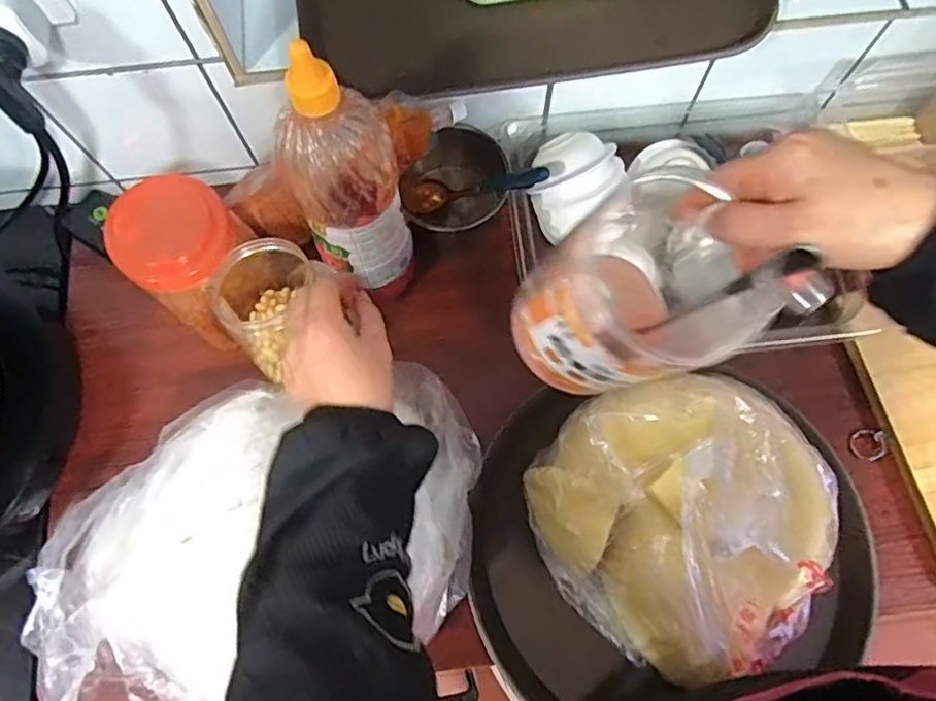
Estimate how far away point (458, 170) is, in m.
0.608
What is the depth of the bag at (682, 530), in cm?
48.0
